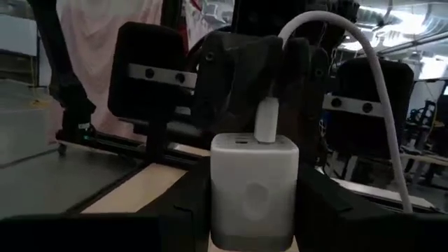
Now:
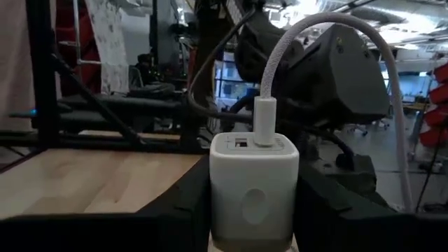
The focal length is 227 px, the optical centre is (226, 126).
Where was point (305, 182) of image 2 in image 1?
on the gripper
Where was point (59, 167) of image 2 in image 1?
hidden
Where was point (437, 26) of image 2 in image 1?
out of view
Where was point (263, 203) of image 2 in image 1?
moved
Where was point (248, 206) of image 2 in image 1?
moved
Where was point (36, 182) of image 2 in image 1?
hidden
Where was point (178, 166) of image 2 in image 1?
hidden
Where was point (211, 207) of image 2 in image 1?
on the gripper
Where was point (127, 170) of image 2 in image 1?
hidden
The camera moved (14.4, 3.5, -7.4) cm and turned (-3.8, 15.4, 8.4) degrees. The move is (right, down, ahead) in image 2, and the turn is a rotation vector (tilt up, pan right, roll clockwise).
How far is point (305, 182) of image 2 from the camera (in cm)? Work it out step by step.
In image 1: it moves with the camera, so can't triangulate
Estimated depth ≈ 7.7 cm
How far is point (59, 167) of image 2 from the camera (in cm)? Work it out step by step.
In image 1: hidden, so can't triangulate
Estimated depth ≈ 47.8 cm
